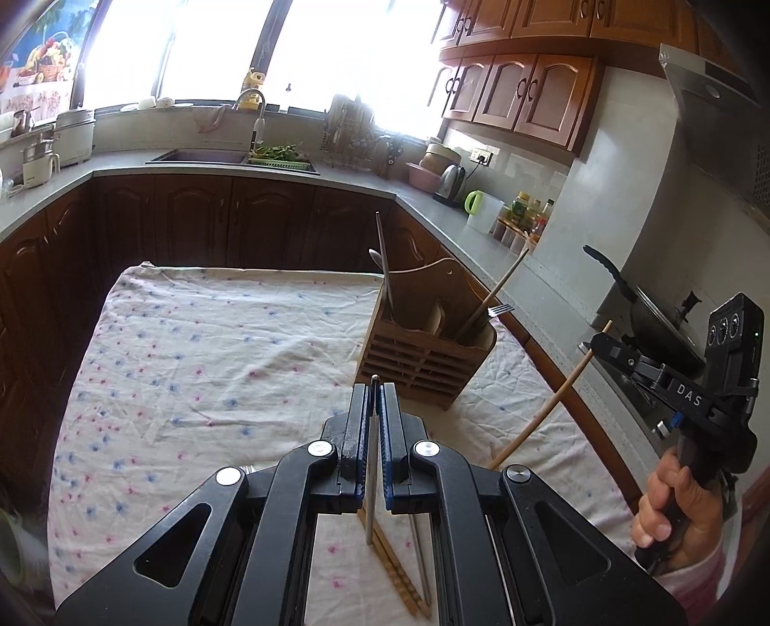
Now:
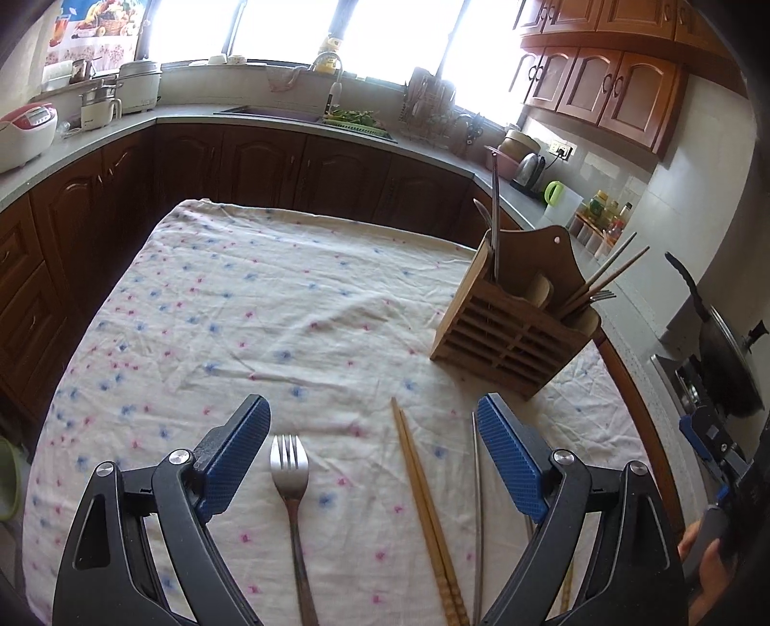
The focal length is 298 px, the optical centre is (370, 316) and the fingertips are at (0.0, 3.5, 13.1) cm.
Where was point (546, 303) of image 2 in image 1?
[439, 330]
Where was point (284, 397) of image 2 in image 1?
[237, 436]
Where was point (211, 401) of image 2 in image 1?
[181, 447]
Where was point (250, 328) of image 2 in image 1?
[201, 383]
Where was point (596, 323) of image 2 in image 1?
[492, 338]
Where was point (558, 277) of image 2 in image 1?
[456, 301]
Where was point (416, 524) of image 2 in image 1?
[356, 522]
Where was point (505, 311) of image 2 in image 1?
[406, 342]
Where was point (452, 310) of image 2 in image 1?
[364, 345]
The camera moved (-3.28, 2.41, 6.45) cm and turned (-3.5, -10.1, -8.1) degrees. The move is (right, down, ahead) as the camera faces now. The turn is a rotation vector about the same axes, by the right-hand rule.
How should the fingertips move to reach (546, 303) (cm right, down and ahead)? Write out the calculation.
Match in image 1: (439, 330)
Lens distortion: too large to triangulate
Depth by eye ~ 24.1 cm
Right of the camera ~ 16.3 cm
Down from the camera ~ -1.2 cm
Offset = (right, down, depth) - fingertips = (16.3, -1.2, 24.1) - (0.0, 3.5, 13.1) = (16.3, -4.7, 11.0) cm
If I closed now, would that point be between the fingertips? no
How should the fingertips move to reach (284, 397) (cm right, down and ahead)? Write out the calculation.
Match in image 1: (237, 436)
Lens distortion: too large to triangulate
Depth by eye ~ 24.1 cm
Right of the camera ~ -7.3 cm
Down from the camera ~ 6.9 cm
Offset = (right, down, depth) - fingertips = (-7.3, 6.9, 24.1) - (0.0, 3.5, 13.1) = (-7.3, 3.4, 11.0) cm
If I closed now, would that point be between the fingertips? no
